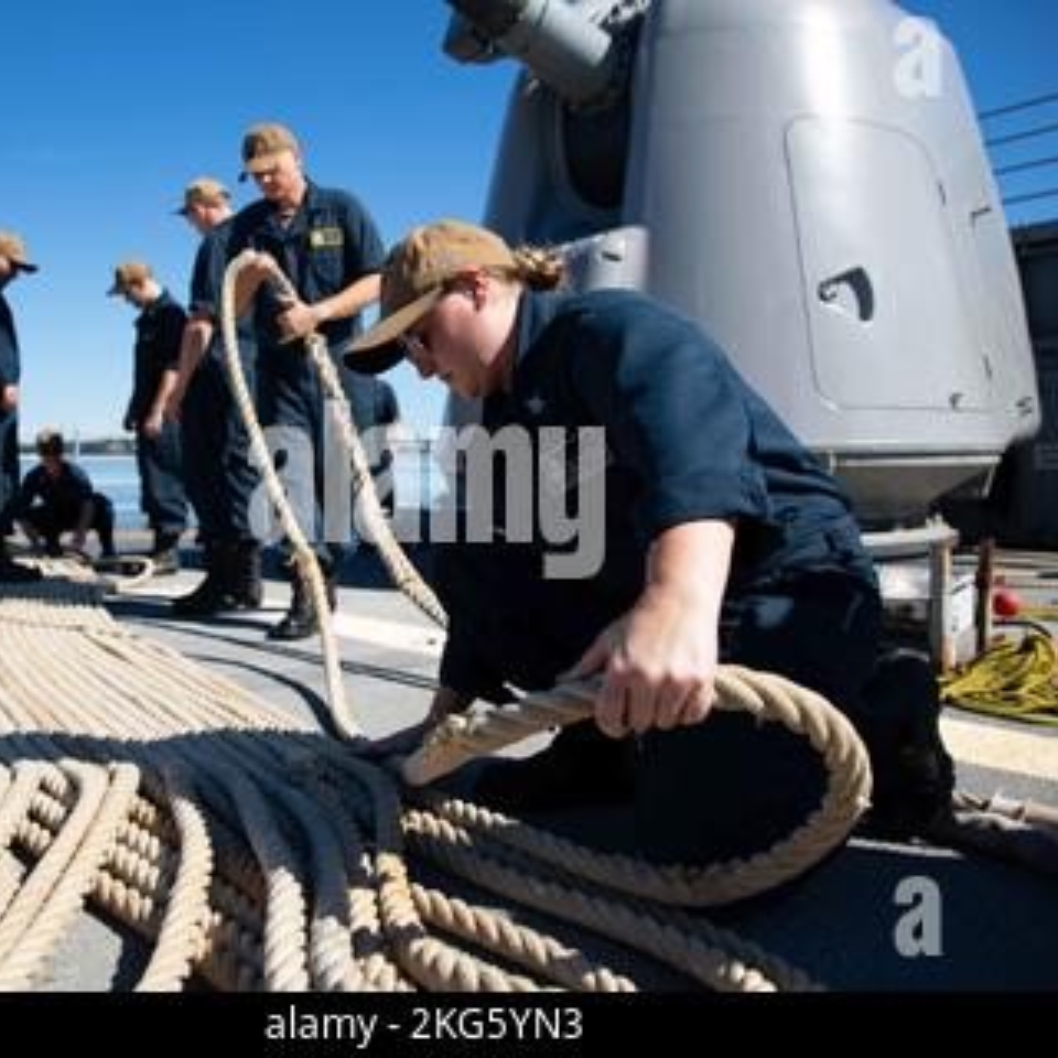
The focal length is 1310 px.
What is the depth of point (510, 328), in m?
1.819
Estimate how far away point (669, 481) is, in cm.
148.1
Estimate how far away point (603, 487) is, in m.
1.829
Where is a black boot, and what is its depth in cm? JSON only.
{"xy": [904, 748], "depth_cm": 184.5}
